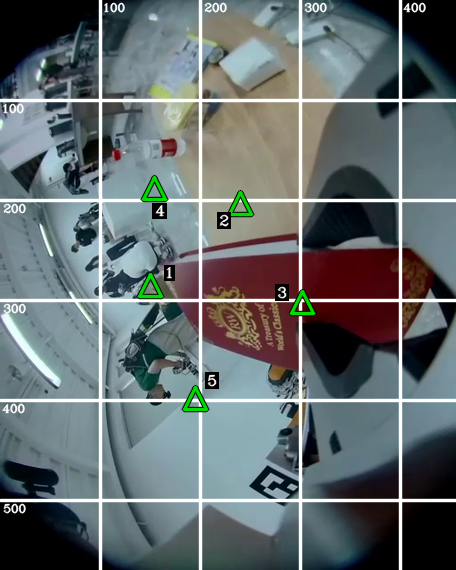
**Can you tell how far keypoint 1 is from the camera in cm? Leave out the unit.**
243.5

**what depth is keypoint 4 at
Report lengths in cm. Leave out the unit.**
132.7

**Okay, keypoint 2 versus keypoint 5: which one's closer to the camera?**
keypoint 2

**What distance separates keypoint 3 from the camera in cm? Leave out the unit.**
10.6

